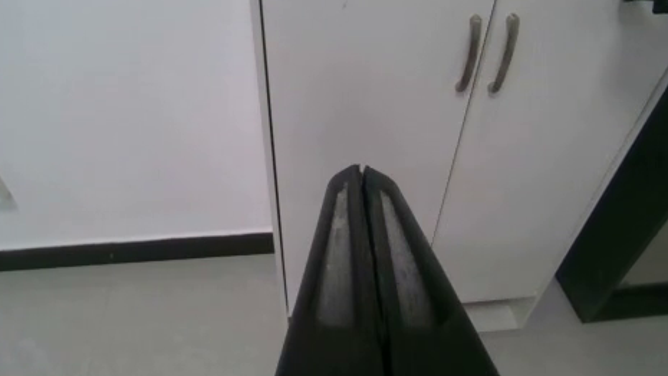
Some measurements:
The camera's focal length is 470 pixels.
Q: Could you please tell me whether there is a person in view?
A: No, there isn't.
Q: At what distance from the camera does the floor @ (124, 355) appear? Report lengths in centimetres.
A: Roughly 99.5 cm
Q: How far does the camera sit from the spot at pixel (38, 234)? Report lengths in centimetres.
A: Roughly 106.4 cm
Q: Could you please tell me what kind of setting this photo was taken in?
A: Indoors, in a room
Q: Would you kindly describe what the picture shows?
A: A dark two-fingered gripper points towards a white cabinet with two metal handles, beside a white wall with a dark baseboard.
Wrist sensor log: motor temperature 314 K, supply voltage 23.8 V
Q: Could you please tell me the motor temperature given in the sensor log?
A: The motor temperature is 314 K.
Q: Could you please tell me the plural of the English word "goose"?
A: Geese
